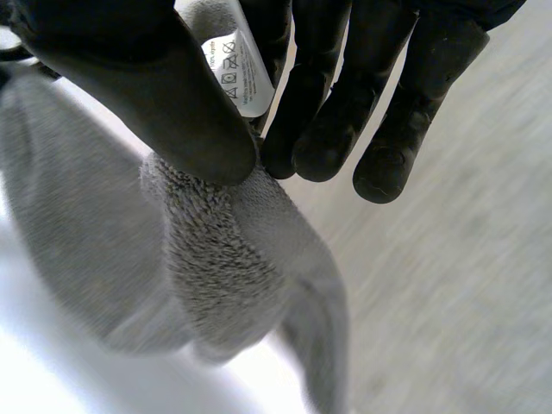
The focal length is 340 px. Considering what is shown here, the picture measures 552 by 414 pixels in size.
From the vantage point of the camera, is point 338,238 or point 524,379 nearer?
point 524,379

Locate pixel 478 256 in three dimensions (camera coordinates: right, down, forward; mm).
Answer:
(332, 85, 546)

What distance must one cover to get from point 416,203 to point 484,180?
0.113m

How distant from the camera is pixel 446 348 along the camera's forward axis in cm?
53.6

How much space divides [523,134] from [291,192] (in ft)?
1.407

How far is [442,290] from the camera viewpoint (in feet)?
1.833

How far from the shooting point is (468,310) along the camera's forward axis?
21.02 inches

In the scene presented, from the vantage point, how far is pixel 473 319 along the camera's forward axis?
528 millimetres

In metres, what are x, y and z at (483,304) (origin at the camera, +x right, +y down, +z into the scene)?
(0.329, 0.156, 0.526)

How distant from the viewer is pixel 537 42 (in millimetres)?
572

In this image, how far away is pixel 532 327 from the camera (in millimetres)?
490

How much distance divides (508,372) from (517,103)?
428 mm

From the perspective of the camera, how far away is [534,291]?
1.635ft

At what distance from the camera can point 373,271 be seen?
0.623 meters

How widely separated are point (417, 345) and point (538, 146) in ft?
1.232

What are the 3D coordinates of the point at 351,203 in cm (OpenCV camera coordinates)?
(15.6, -0.2, 67.6)

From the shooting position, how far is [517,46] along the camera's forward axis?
586 mm

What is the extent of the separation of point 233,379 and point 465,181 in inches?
19.56

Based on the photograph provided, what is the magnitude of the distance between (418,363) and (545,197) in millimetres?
327
